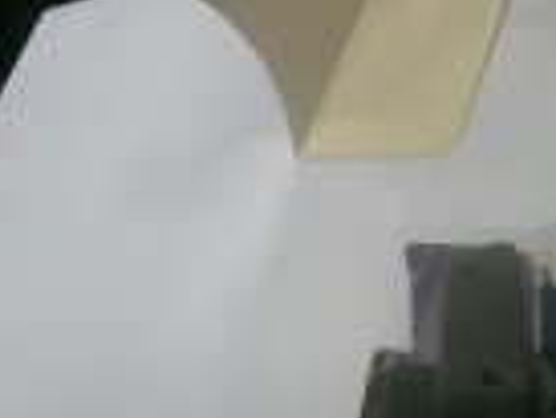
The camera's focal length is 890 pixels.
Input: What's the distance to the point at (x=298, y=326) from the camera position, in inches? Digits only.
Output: 13.8
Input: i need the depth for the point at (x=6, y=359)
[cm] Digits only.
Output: 47.1
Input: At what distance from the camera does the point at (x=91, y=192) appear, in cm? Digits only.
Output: 50.4
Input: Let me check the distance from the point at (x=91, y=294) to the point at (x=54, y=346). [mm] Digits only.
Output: 30
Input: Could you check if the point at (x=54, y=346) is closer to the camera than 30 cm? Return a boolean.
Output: False
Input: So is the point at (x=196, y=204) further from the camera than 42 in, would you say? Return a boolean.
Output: False
